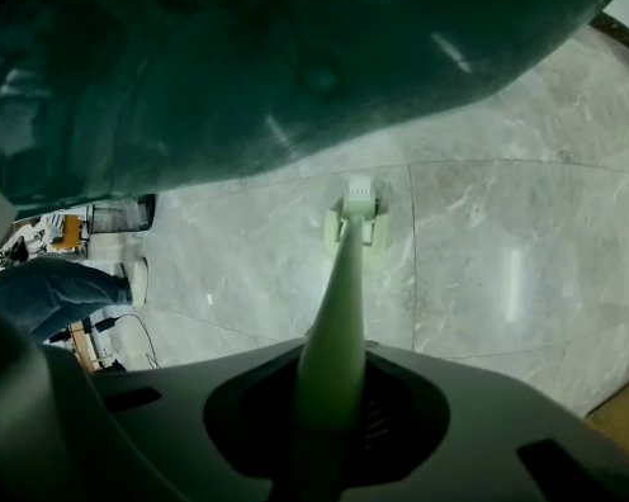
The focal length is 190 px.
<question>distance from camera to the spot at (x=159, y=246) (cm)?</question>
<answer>69.9 cm.</answer>
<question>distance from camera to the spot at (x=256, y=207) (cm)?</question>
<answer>47.1 cm.</answer>
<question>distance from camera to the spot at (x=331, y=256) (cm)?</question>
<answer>40.7 cm.</answer>
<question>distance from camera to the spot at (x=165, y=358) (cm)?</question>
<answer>82.1 cm.</answer>
